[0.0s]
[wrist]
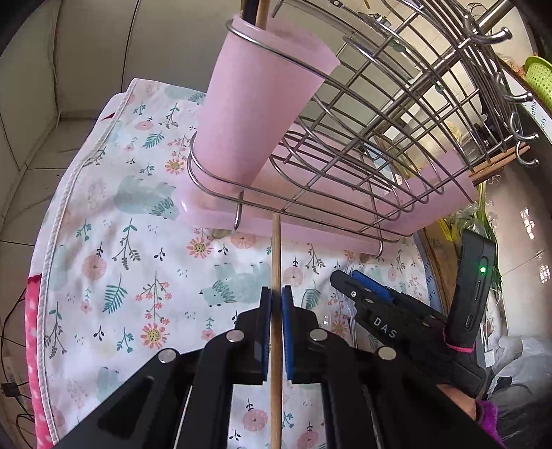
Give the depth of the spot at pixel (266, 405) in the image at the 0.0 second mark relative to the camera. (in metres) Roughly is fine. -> about 0.14 metres
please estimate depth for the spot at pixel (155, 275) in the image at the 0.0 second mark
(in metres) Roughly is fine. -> about 0.15 metres
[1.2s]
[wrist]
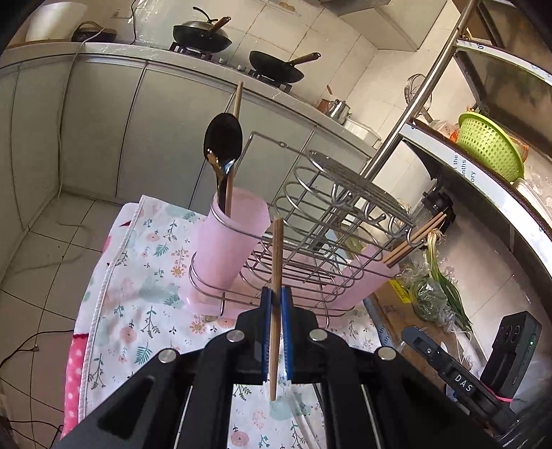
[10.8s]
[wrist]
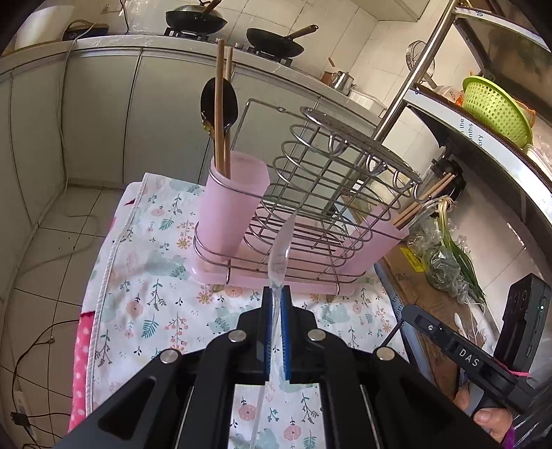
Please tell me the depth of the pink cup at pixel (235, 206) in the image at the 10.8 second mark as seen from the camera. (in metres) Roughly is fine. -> about 0.21 metres
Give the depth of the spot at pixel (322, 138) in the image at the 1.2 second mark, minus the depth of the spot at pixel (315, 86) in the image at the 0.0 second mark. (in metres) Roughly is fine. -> 0.88 metres
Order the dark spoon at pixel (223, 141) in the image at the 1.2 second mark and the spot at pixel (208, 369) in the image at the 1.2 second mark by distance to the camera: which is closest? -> the spot at pixel (208, 369) in the image at the 1.2 second mark
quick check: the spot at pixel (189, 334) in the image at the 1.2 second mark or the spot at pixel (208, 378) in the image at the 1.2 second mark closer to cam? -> the spot at pixel (208, 378) in the image at the 1.2 second mark
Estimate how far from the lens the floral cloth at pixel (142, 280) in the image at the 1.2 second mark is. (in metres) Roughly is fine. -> about 0.25 metres
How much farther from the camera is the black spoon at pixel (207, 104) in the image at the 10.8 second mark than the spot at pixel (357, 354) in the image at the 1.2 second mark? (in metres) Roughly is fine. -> 0.09 metres
